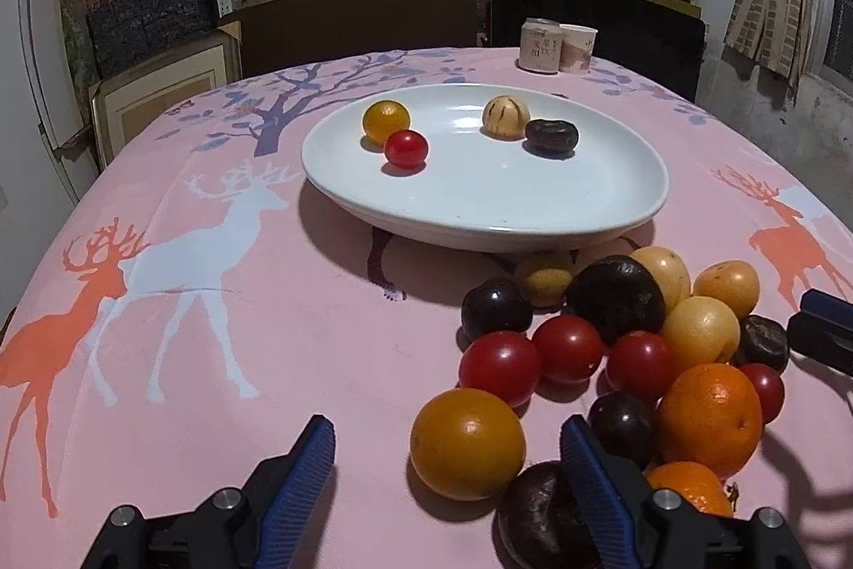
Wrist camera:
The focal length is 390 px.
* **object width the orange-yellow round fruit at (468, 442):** 37 mm.
